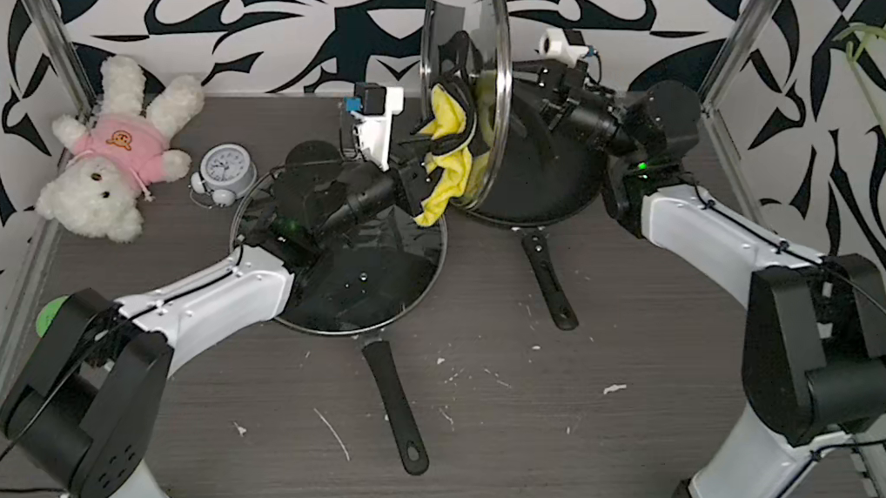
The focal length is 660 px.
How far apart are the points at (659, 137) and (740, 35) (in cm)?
64.0
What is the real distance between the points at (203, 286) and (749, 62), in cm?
106.0
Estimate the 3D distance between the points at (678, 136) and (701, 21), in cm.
61.5
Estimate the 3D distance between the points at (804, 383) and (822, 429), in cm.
4.3
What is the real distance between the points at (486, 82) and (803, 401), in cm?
40.9
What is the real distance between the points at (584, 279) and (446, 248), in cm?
23.5
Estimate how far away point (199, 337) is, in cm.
52.2
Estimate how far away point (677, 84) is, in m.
0.66
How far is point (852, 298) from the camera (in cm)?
49.8
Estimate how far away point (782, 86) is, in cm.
107.3
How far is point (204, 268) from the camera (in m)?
0.59
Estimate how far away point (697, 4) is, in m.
1.13
